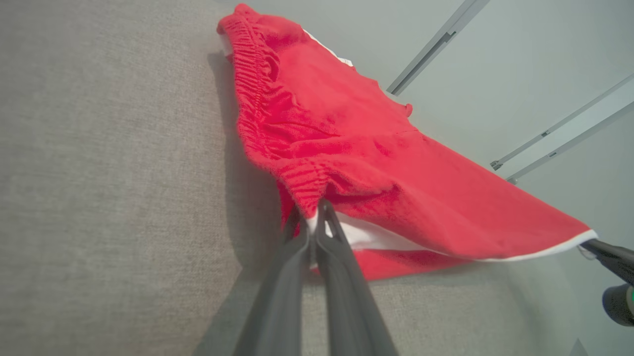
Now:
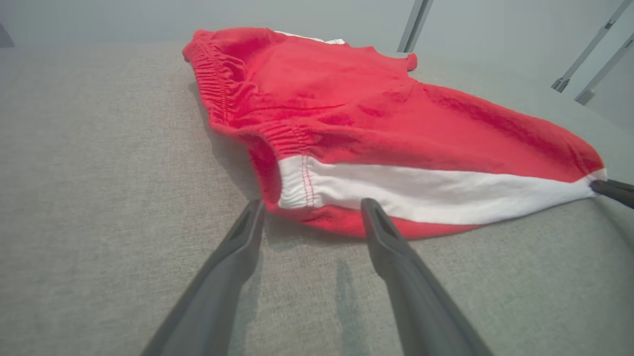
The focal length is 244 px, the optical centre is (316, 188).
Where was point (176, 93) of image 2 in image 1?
[194, 67]
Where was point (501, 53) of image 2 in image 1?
[464, 125]
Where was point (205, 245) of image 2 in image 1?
[211, 285]
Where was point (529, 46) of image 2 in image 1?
[485, 128]
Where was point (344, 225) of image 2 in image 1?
hidden
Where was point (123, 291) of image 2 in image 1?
[101, 335]
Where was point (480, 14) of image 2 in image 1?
[462, 87]
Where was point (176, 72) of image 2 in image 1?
[195, 37]
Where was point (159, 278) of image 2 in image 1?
[150, 322]
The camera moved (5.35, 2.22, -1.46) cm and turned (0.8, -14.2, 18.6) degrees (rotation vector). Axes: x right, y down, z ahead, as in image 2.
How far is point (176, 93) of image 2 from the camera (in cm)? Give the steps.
In image 1: (194, 67)
Lens distortion: small
Without the rotation = (194, 67) rotated by (-0.8, 14.2, -18.6) degrees = (235, 114)
Parallax in x = 235 - 176 = 59 px
Pixels from centre = 235 - 316 = -81 px
Depth = (focal length * move right - pixels from centre * move ahead) / parallax = (244 * 5.35 - (-81) * (-1.46)) / 59 = (1305.4 - 118.26) / 59 = 1187.14 / 59 = 20.1 cm
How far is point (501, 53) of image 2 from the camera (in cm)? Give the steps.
In image 1: (464, 125)
Lens distortion: too large to triangulate
Estimated depth ~ 89.9 cm
